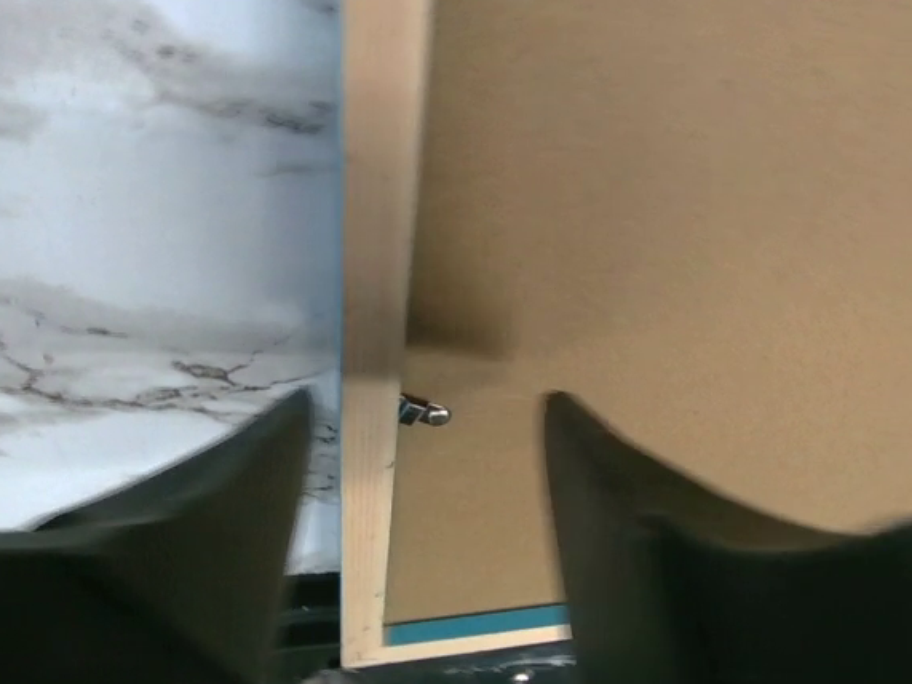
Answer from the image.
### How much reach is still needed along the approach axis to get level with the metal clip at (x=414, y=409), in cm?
1.3 centimeters along the approach axis.

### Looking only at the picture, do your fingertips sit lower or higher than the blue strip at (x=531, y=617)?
The fingertips are higher in the picture.

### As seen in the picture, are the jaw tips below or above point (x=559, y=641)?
The jaw tips appear above point (x=559, y=641) in the picture.

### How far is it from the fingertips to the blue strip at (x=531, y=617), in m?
About 0.151 meters straight-line.

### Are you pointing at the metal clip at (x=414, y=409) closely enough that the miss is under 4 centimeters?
yes

